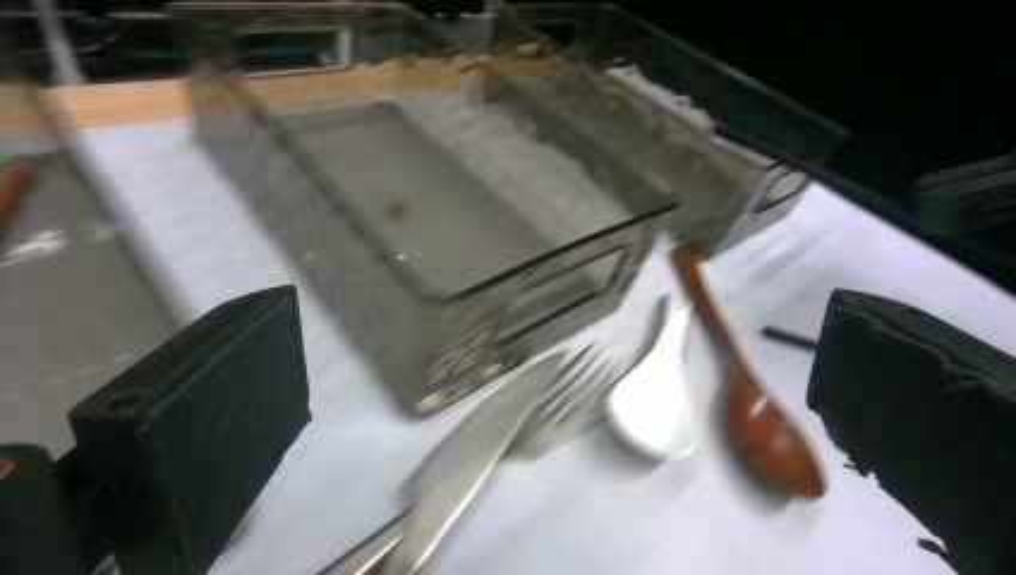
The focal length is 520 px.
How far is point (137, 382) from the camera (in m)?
0.06
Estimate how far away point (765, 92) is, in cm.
43.4
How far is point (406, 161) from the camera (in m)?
0.36
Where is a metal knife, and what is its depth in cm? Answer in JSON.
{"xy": [449, 477], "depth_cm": 19.8}
